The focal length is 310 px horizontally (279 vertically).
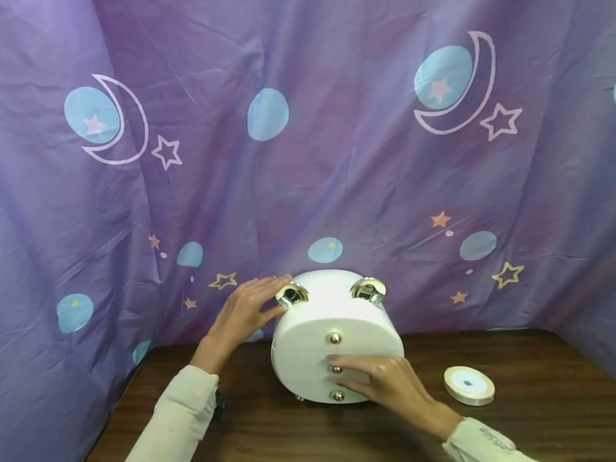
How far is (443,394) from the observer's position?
667 millimetres

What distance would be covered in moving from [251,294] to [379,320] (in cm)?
22.6

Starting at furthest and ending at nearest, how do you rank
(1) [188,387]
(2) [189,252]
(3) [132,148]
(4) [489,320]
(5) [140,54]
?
1. (4) [489,320]
2. (2) [189,252]
3. (3) [132,148]
4. (5) [140,54]
5. (1) [188,387]

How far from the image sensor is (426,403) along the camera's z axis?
478 millimetres

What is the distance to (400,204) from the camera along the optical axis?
0.63 metres

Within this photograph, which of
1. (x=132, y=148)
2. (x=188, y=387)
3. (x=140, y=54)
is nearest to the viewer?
(x=188, y=387)

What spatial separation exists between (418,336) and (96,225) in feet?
2.66

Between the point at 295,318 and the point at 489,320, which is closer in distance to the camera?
the point at 295,318

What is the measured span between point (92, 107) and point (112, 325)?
0.47 metres

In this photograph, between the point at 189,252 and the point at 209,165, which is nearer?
the point at 209,165

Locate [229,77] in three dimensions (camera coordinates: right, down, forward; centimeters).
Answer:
(-12.6, -27.3, 49.3)

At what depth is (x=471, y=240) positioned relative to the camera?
0.69 meters

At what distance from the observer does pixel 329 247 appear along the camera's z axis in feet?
2.16

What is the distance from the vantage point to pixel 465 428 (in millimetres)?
439

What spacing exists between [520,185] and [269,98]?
0.49 metres

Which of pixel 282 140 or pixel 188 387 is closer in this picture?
pixel 188 387

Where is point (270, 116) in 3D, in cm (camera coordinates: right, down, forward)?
(-6.3, -20.9, 51.7)

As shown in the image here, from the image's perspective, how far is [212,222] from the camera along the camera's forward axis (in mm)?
617

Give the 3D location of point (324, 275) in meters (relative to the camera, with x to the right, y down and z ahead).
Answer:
(0.034, 0.106, 0.683)

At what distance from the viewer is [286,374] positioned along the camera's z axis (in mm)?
583

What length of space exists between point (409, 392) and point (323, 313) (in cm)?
17.3

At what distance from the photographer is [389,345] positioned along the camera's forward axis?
55.8 centimetres

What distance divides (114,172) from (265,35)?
14.00 inches
